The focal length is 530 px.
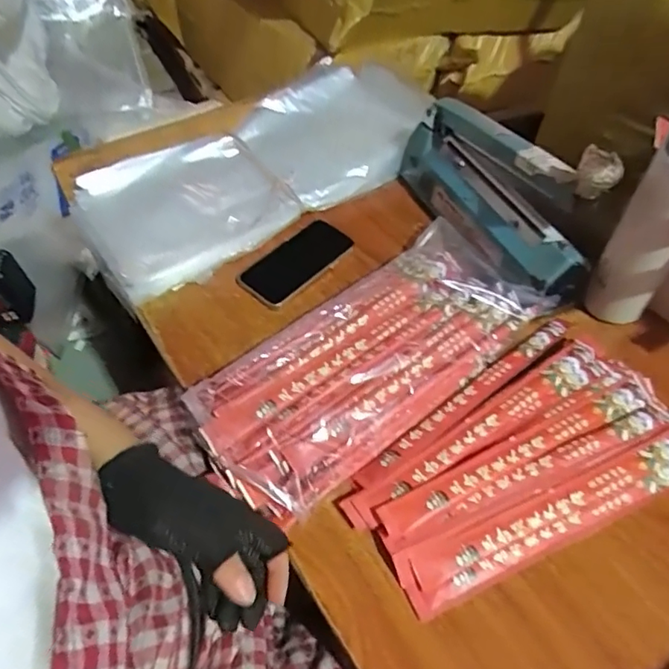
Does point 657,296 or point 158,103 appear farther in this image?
point 158,103

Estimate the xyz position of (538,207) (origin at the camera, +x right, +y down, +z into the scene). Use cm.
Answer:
(22.8, -14.2, 58.9)

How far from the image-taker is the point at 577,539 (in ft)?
1.517

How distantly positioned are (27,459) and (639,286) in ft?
1.861

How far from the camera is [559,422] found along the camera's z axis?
50.6cm

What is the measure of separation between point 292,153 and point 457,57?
0.749 metres

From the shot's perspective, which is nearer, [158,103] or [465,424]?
[465,424]

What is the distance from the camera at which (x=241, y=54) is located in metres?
1.397

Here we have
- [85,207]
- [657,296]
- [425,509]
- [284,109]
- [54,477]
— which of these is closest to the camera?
[54,477]

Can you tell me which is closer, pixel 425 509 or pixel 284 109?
pixel 425 509

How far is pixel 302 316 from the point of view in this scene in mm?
589

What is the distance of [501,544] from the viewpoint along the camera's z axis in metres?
0.449

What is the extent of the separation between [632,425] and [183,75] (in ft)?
5.497

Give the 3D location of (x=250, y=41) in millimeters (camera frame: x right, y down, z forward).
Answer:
(-216, -755, 1355)

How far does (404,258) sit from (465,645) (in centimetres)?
39.5

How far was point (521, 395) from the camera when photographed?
0.523 meters

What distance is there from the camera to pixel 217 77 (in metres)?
1.498

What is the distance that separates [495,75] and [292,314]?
3.623 ft

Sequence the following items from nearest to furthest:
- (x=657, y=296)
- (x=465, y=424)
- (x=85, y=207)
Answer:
(x=465, y=424) → (x=657, y=296) → (x=85, y=207)

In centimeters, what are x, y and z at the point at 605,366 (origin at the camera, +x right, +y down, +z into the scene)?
(28.2, 3.3, 54.8)

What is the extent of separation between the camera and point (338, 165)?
0.724 meters

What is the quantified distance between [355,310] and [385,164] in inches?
9.75

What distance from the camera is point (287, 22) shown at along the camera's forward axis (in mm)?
1231
